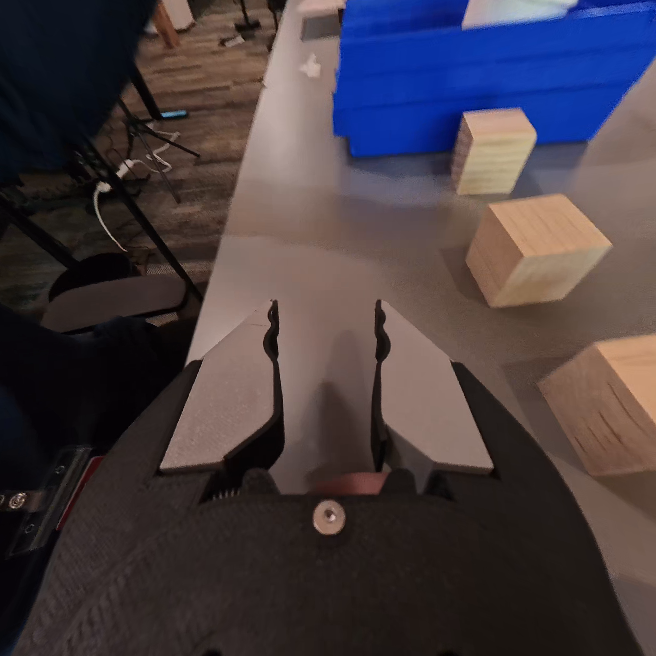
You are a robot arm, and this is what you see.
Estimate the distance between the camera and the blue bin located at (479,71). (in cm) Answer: In this image, the depth of the blue bin located at (479,71) is roughly 25.3 cm.
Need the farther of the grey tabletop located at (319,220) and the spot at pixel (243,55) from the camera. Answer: Between the grey tabletop located at (319,220) and the spot at pixel (243,55), the greater distance from the camera belongs to the spot at pixel (243,55).
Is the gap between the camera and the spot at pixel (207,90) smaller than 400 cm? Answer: Yes.
